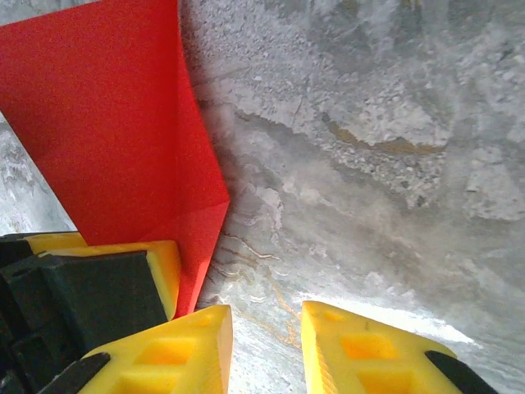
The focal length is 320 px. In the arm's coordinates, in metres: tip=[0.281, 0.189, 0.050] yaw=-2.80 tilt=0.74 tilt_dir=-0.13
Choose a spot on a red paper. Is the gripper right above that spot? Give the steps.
Red paper: at (97, 102)
Where the gripper would land: (327, 279)
Gap right in the image ≈ -0.102 m
Gap up in the image ≈ 0.074 m
Image right, in the arm's axes = (cos(yaw), sin(yaw)) = (cos(-2.80), sin(-2.80)) = (-0.942, -0.335)
Image up, in the arm's axes = (-sin(yaw), cos(yaw)) = (0.335, -0.942)
Move = gap right · image right + gap up · image up = -0.102 · (-0.942, -0.335) + 0.074 · (0.335, -0.942) = (0.121, -0.036) m
Target = tip + move = (0.281, 0.189) + (0.121, -0.036) = (0.402, 0.153) m
Length of the move = √(0.121² + (-0.036)²) = 0.126 m
Lined up (within 0.02 m)? 0.126 ≥ 0.02, so no
